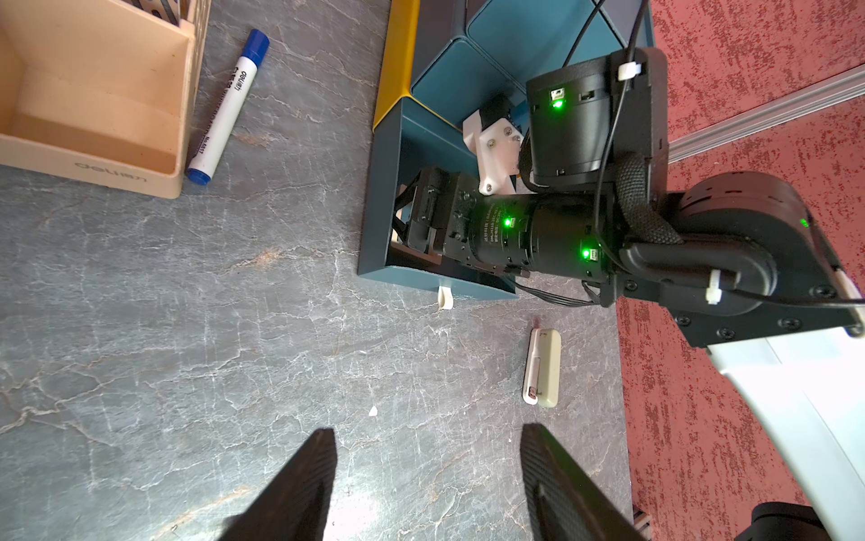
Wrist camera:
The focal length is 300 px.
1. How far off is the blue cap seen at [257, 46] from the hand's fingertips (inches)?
The gap is 13.0 in.
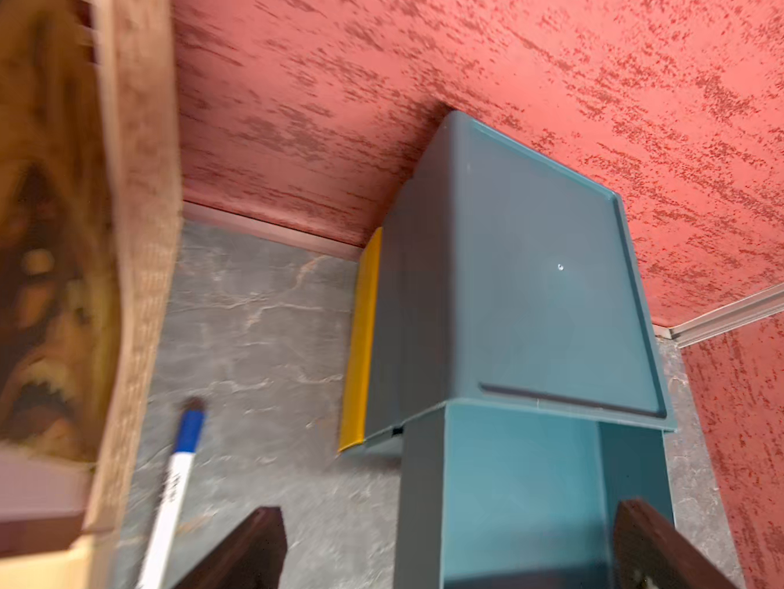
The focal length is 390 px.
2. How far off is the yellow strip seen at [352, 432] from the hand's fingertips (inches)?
The gap is 10.1 in.
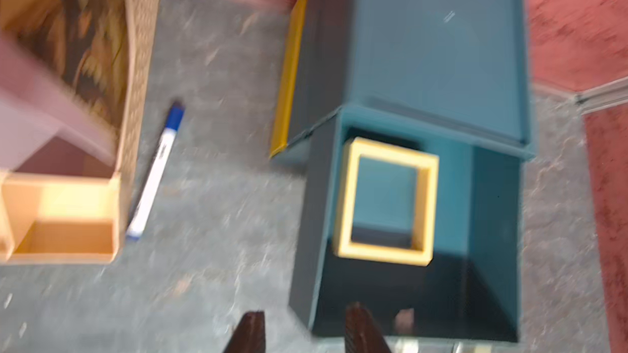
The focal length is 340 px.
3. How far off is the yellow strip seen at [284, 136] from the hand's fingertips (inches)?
The gap is 11.4 in.
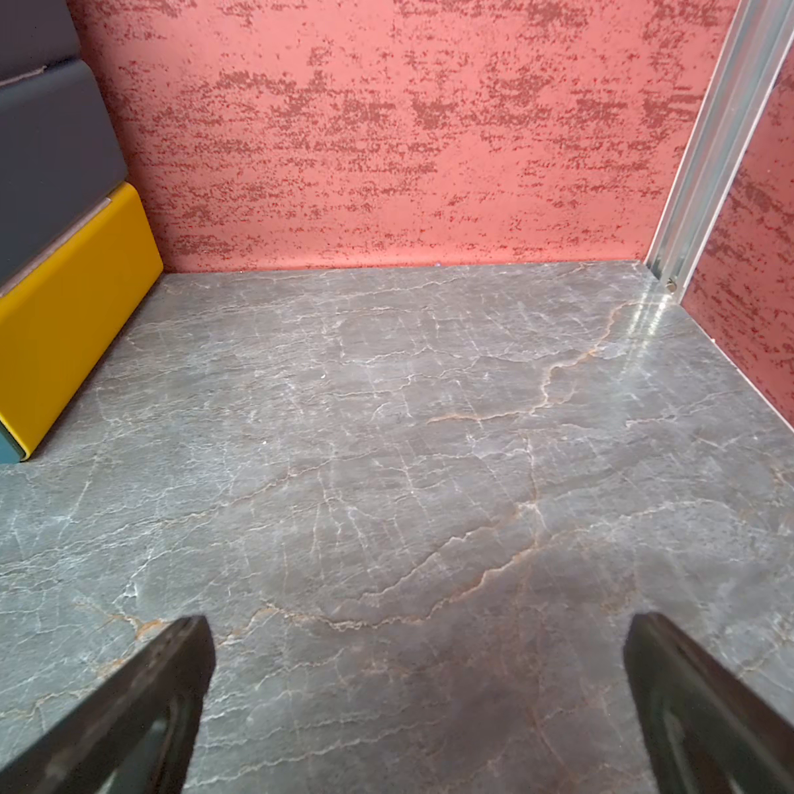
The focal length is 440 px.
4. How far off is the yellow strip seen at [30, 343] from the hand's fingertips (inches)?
The gap is 10.6 in.
